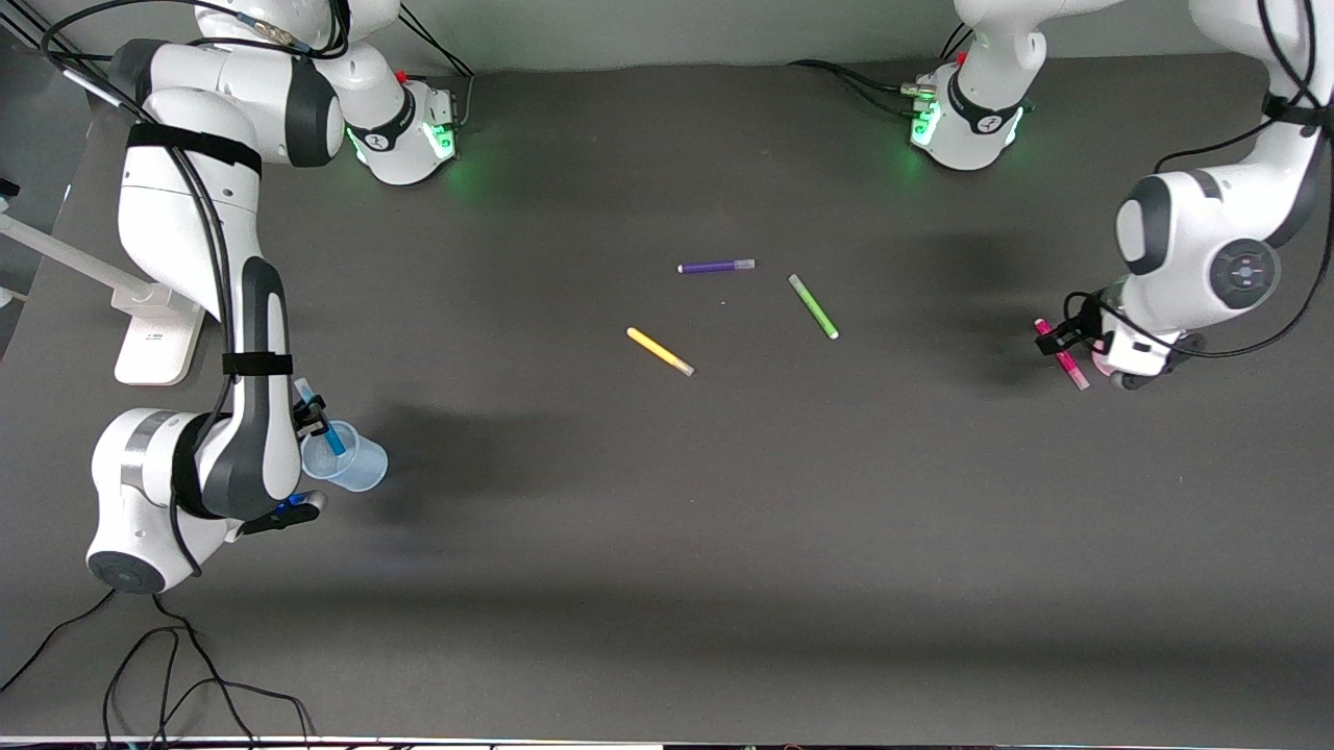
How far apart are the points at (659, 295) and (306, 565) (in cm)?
69.4
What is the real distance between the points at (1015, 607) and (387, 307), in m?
1.10
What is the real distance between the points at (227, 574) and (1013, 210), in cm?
141.3
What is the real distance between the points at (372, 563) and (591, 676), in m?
0.37
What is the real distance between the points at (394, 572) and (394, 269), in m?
0.53
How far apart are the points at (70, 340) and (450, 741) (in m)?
0.97
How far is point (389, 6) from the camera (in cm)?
96.9
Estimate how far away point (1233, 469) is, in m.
1.02
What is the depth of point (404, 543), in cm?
103.8
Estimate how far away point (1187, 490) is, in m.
1.01
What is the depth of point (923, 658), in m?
0.95
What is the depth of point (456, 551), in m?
1.03
